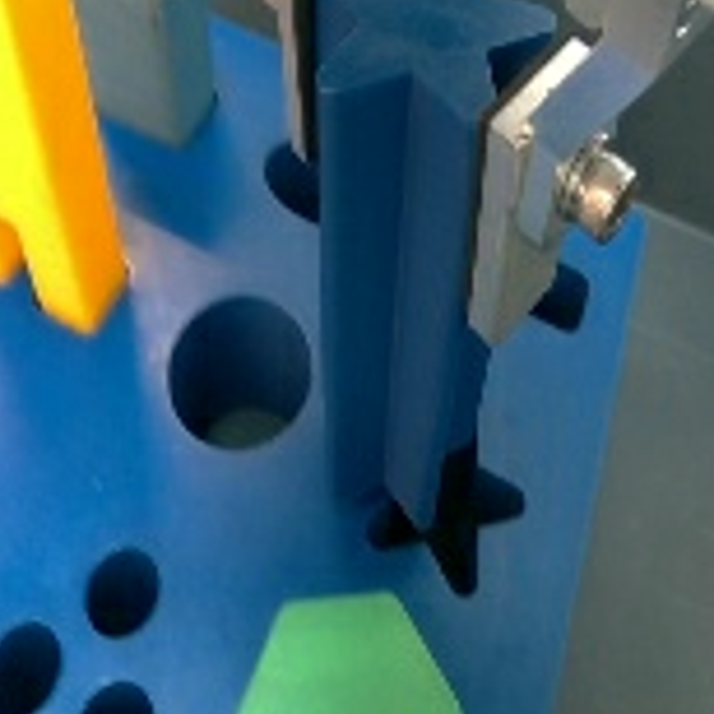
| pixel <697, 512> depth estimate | 26.6 centimeters |
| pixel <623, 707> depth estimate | 23.2 centimeters |
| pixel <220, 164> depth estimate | 25.9 centimeters |
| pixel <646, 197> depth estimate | 33.4 centimeters |
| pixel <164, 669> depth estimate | 18.0 centimeters |
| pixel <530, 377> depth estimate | 22.6 centimeters |
